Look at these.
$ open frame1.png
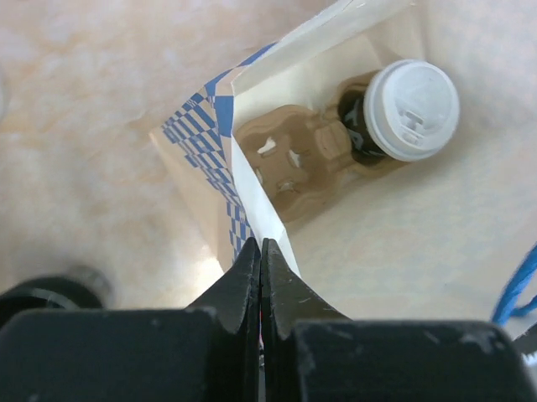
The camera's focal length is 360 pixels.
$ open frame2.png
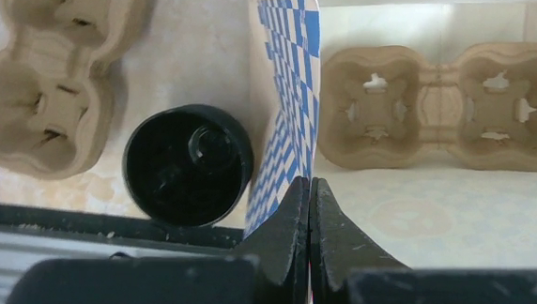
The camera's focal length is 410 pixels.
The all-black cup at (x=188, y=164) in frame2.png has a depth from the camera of 38.1 cm.
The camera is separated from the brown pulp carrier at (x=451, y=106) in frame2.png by 33.4 cm.
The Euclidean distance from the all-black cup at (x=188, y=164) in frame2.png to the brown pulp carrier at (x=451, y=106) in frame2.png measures 24.0 cm.
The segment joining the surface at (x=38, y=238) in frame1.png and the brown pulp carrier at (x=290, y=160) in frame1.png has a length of 26.5 cm.
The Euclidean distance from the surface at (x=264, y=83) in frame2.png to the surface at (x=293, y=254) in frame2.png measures 34.4 cm.
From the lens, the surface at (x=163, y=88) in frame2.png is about 42.3 cm away.
